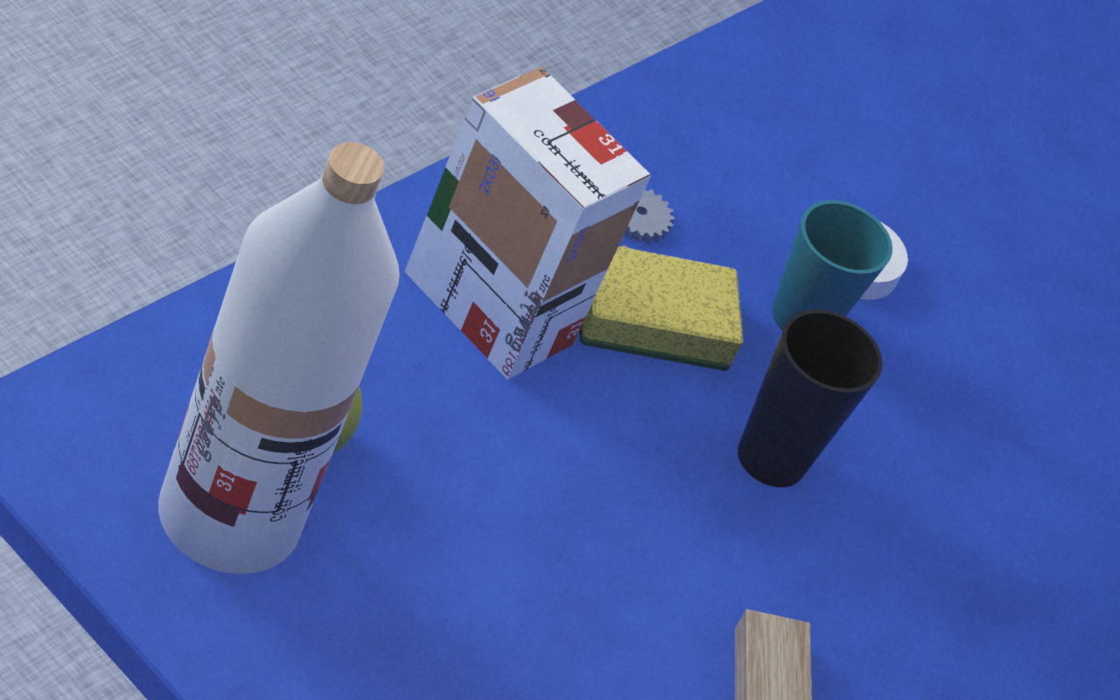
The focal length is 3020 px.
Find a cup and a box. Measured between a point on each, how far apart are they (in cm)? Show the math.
Cup: at (831, 260), depth ≈ 206.6 cm
Box: at (525, 221), depth ≈ 188.2 cm
Difference in the image plane ≈ 20.8 cm
Depth difference = 206.6 − 188.2 = 18.4 cm
Straight-line distance = √(difference in the image plane² + depth difference²) = √(20.8² + 18.4²) = 27.8 cm
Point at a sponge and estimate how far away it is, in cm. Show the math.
Pixel: (667, 310)
Opposite edges: (596, 294), (741, 322)
Span in the image = √((741 − 596)² + (322 − 294)²) = 148 px
Actual span ≈ 10.1 cm
Depth = focal length × actual span ÷ span in the image = 3020 × 10.1 ÷ 148 = 206.1 cm
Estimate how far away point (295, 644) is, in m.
1.771
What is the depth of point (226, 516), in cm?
175.2
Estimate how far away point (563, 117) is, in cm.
188.4
